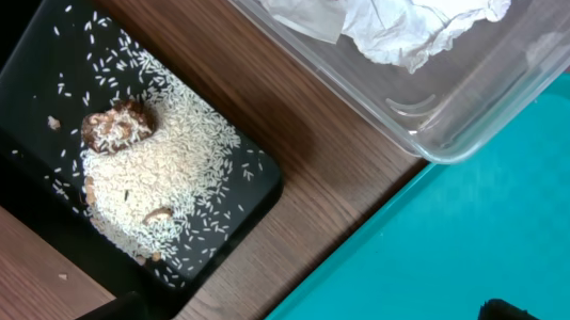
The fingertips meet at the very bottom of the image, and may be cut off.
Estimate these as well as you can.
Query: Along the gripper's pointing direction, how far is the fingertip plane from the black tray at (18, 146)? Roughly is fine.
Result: 0.23 meters
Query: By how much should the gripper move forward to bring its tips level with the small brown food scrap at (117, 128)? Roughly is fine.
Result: 0.21 meters
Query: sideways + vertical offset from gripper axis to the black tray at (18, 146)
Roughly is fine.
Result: 0.28 meters to the left, 0.03 meters down
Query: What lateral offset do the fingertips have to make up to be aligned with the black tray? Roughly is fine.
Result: 0.28 meters to the left
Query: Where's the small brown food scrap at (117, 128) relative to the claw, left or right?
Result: left
